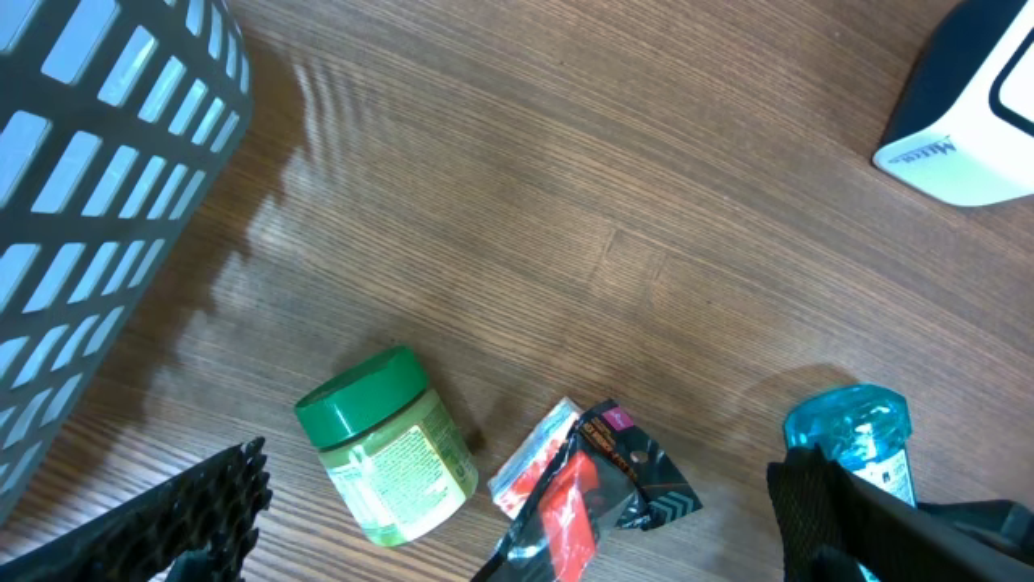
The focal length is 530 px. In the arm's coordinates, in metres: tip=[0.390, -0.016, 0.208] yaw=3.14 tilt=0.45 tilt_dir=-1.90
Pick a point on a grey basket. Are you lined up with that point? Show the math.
Grey basket: pixel (126, 99)
Going straight down, the gripper lands at: (458, 336)
Gap right in the picture ~ -0.107 m
Gap up in the picture ~ 0.089 m
Picture right, in the arm's axes = (cos(yaw), sin(yaw)) = (cos(3.14), sin(3.14)) = (-1.000, 0.002)
Picture up, in the arm's axes = (-sin(yaw), cos(yaw)) = (-0.002, -1.000)
Move = gap right * picture right + gap up * picture up = -0.107 * (-1.000, 0.002) + 0.089 * (-0.002, -1.000) = (0.107, -0.089) m
New position = tip + move = (0.390, -0.016) + (0.107, -0.089) = (0.497, -0.105) m
Distance to move = sqrt(0.107**2 + (-0.089)**2) = 0.139 m
Lined up (within 0.02 m)? 0.139 >= 0.02, so no
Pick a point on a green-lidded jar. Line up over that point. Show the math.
Green-lidded jar: pixel (382, 430)
Going straight down, the gripper lands at: (458, 336)
Gap right in the picture ~ -0.038 m
Gap up in the picture ~ -0.036 m
Picture right, in the arm's axes = (cos(yaw), sin(yaw)) = (cos(3.14), sin(3.14)) = (-1.000, 0.002)
Picture up, in the arm's axes = (-sin(yaw), cos(yaw)) = (-0.002, -1.000)
Move = gap right * picture right + gap up * picture up = -0.038 * (-1.000, 0.002) + (-0.036) * (-0.002, -1.000) = (0.038, 0.036) m
New position = tip + move = (0.390, -0.016) + (0.038, 0.036) = (0.428, 0.020) m
Distance to move = sqrt(0.038**2 + 0.036**2) = 0.052 m
Lined up before the move (within 0.02 m)? 0.052 >= 0.02, so no
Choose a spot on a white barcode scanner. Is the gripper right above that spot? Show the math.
White barcode scanner: pixel (957, 147)
Going straight down, the gripper lands at: (458, 336)
Gap right in the picture ~ 0.284 m
Gap up in the picture ~ 0.113 m
Picture right, in the arm's axes = (cos(yaw), sin(yaw)) = (cos(3.14), sin(3.14)) = (-1.000, 0.002)
Picture up, in the arm's axes = (-sin(yaw), cos(yaw)) = (-0.002, -1.000)
Move = gap right * picture right + gap up * picture up = 0.284 * (-1.000, 0.002) + 0.113 * (-0.002, -1.000) = (-0.284, -0.112) m
New position = tip + move = (0.390, -0.016) + (-0.284, -0.112) = (0.106, -0.128) m
Distance to move = sqrt((-0.284)**2 + (-0.112)**2) = 0.305 m
Lined up (within 0.02 m)? 0.305 >= 0.02, so no
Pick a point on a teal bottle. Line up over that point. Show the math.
Teal bottle: pixel (852, 421)
Going straight down, the gripper lands at: (458, 336)
Gap right in the picture ~ 0.241 m
Gap up in the picture ~ -0.051 m
Picture right, in the arm's axes = (cos(yaw), sin(yaw)) = (cos(3.14), sin(3.14)) = (-1.000, 0.002)
Picture up, in the arm's axes = (-sin(yaw), cos(yaw)) = (-0.002, -1.000)
Move = gap right * picture right + gap up * picture up = 0.241 * (-1.000, 0.002) + (-0.051) * (-0.002, -1.000) = (-0.241, 0.051) m
New position = tip + move = (0.390, -0.016) + (-0.241, 0.051) = (0.149, 0.035) m
Distance to move = sqrt((-0.241)**2 + 0.051**2) = 0.246 m
Lined up before the move (within 0.02 m)? 0.246 >= 0.02, so no
